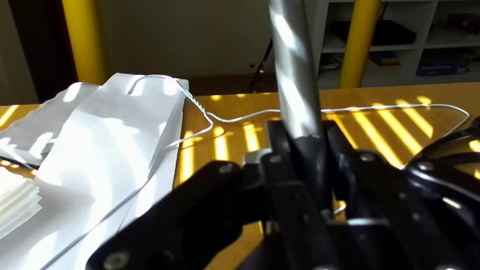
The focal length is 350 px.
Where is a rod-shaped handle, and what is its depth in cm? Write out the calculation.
Location: (293, 46)
Endpoints: (273, 40), (309, 35)
Apparent size = sqrt((309 - 273)**2 + (40 - 35)**2) = 36 px
Physical size ~ 1.6 cm
Distance = focal length * physical size / apparent size = 350 * 1.6 / 36 = 15.6 cm
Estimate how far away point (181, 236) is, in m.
0.092
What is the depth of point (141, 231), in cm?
9.1
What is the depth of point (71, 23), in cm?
65.3
